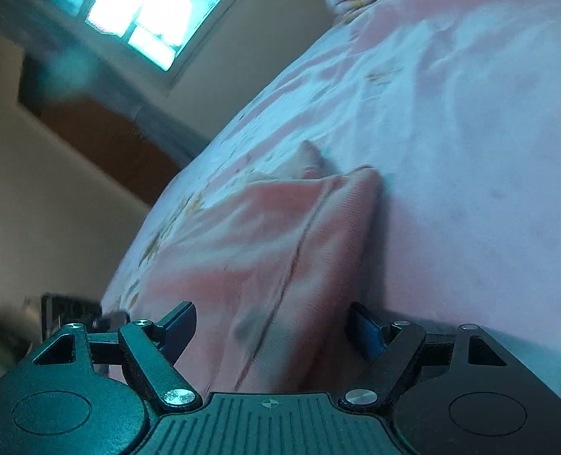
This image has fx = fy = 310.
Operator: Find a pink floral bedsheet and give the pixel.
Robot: x=478, y=134
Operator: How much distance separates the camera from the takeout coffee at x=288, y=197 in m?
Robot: Not in this picture
